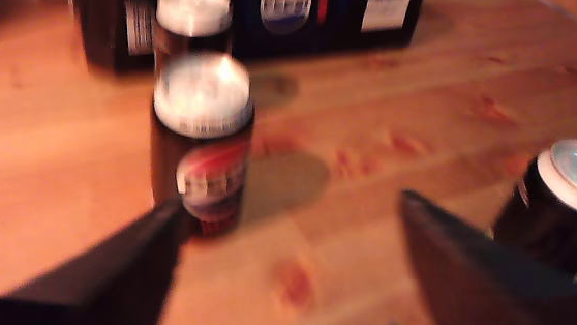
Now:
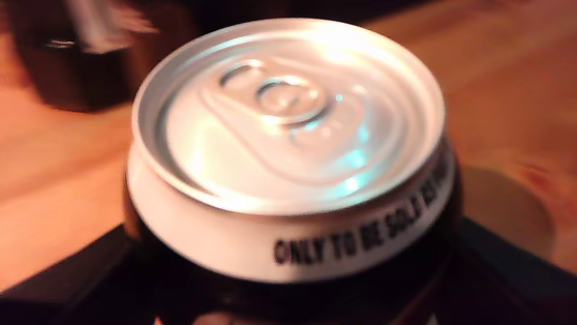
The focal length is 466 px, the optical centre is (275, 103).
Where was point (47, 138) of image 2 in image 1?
[90, 93]
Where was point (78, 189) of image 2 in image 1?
[108, 122]
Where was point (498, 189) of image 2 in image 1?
[320, 158]
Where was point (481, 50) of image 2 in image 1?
[344, 92]
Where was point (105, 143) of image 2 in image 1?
[124, 102]
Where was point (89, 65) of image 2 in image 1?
[123, 58]
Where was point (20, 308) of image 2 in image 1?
on the gripper
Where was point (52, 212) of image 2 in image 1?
[94, 130]
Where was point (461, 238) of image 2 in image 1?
on the gripper
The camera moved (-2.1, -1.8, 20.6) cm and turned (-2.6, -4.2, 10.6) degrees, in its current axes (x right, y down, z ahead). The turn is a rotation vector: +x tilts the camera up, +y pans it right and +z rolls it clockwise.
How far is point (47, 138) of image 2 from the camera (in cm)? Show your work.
Same point in image 1: (90, 93)
Lens distortion: small
Corrected for the turn = (90, 93) rotated by (2.6, 4.2, -10.6) degrees = (128, 103)
Disparity in x = 128 − 47 = 81 px
Pixels from centre = 128 − 275 = -147 px
Depth = (focal length × move right − pixels from centre × move ahead) / disparity = (466 × (-2.1) − (-147) × 20.6) / 81 = (-978.6 − (-3028.2)) / 81 = 2049.6 / 81 = 25.3 cm
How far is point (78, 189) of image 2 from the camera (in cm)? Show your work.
Same point in image 1: (108, 122)
Lens distortion: small
Corrected for the turn = (108, 122) rotated by (2.6, 4.2, -10.6) degrees = (150, 127)
Disparity in x = 150 − 78 = 72 px
Pixels from centre = 150 − 275 = -125 px
Depth = (focal length × move right − pixels from centre × move ahead) / disparity = (466 × (-2.1) − (-125) × 20.6) / 72 = (-978.6 − (-2575)) / 72 = 1596.4 / 72 = 22.2 cm
